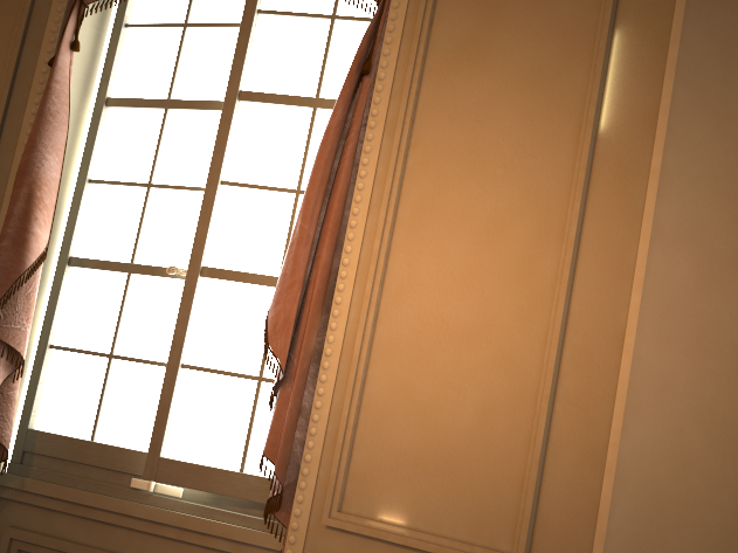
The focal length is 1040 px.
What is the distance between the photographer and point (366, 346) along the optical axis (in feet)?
9.62

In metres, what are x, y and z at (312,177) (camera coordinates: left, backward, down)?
(0.17, -3.12, -0.30)

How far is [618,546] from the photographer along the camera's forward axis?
2.25 metres

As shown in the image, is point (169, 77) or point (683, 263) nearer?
point (683, 263)

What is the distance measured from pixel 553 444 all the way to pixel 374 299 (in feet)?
2.47

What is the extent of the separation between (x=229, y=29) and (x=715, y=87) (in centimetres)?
196

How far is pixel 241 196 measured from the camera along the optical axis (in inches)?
138

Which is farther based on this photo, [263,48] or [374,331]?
[263,48]

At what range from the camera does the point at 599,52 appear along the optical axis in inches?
102

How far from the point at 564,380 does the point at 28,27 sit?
8.10ft

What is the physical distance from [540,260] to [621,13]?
65cm

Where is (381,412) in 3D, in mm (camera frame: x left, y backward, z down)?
(-36, -2858, 375)

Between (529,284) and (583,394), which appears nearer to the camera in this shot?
(583,394)

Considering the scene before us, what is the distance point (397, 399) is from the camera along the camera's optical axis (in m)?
2.83

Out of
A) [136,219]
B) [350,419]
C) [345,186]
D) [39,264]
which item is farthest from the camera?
[136,219]

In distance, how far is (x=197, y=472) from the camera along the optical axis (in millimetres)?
3331

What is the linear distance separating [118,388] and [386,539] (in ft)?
4.46

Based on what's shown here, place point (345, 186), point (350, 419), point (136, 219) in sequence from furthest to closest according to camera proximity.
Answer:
point (136, 219) > point (345, 186) > point (350, 419)

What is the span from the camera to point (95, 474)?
3.61 meters

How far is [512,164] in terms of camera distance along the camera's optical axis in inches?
108

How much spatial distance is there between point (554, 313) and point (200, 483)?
1404mm

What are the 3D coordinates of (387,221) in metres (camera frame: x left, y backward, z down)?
(-0.05, -3.00, -0.16)

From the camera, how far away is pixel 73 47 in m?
3.76
